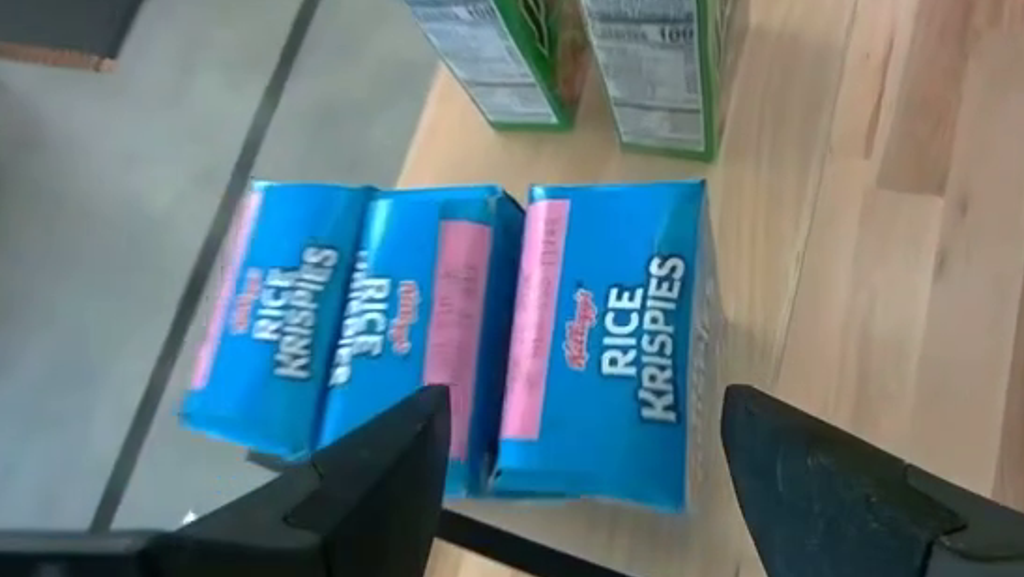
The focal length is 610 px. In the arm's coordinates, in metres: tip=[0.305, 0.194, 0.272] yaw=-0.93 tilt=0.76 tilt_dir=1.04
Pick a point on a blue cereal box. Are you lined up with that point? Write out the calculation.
Blue cereal box: pixel (613, 347)
Going straight down, the gripper lands at: (608, 422)
Gap right in the picture ~ 0.002 m
Gap up in the picture ~ 0.015 m
Picture right, in the arm's axes = (cos(yaw), sin(yaw)) = (cos(-0.93), sin(-0.93)) = (0.598, -0.802)
Picture up, in the arm's axes = (-sin(yaw), cos(yaw)) = (0.802, 0.598)
Move = gap right * picture right + gap up * picture up = 0.002 * (0.598, -0.802) + 0.015 * (0.802, 0.598) = (0.013, 0.007) m
New position = tip + move = (0.305, 0.194) + (0.013, 0.007) = (0.318, 0.201) m
Length of the move = sqrt(0.013**2 + 0.007**2) = 0.015 m
Lined up (within 0.02 m)? 0.015 < 0.02, so yes
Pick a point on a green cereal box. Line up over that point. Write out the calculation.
Green cereal box: pixel (495, 12)
Going straight down, the gripper lands at: (608, 422)
Gap right in the picture ~ -0.043 m
Gap up in the picture ~ 0.152 m
Picture right, in the arm's axes = (cos(yaw), sin(yaw)) = (cos(-0.93), sin(-0.93)) = (0.598, -0.802)
Picture up, in the arm's axes = (-sin(yaw), cos(yaw)) = (0.802, 0.598)
Move = gap right * picture right + gap up * picture up = -0.043 * (0.598, -0.802) + 0.152 * (0.802, 0.598) = (0.096, 0.125) m
New position = tip + move = (0.305, 0.194) + (0.096, 0.125) = (0.401, 0.319) m
Length of the move = sqrt(0.096**2 + 0.125**2) = 0.158 m
Lined up to begin with (within 0.02 m)? 0.158 >= 0.02, so no
